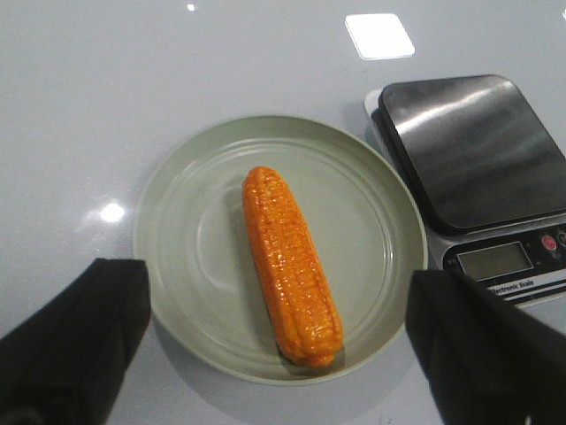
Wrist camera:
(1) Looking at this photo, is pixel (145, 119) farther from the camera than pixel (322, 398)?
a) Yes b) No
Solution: a
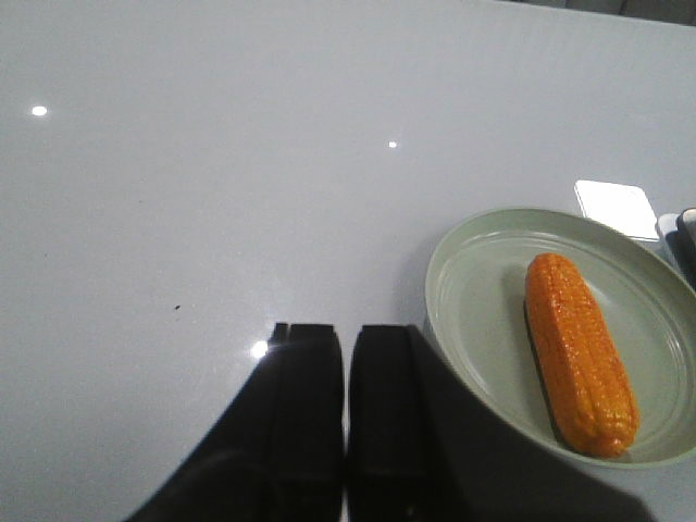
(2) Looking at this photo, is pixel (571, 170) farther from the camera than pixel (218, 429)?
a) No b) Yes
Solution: b
